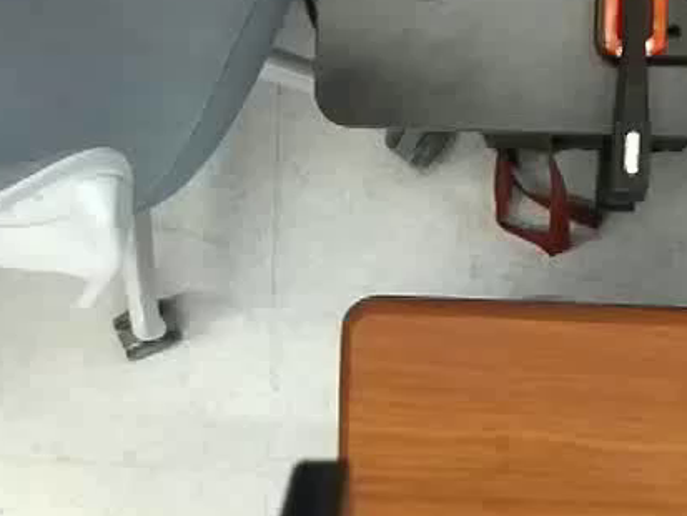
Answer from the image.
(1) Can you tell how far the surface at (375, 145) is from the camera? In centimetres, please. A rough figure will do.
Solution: That's 138 centimetres.
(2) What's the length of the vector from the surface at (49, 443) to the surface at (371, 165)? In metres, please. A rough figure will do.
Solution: Roughly 0.50 metres in a straight line.
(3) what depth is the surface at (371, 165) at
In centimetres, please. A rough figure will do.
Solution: About 138 centimetres from the camera.
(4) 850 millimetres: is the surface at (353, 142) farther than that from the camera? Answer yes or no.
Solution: Yes
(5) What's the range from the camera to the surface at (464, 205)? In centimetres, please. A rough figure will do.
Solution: Roughly 136 centimetres from the viewpoint.
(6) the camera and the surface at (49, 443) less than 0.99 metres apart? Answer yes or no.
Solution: No
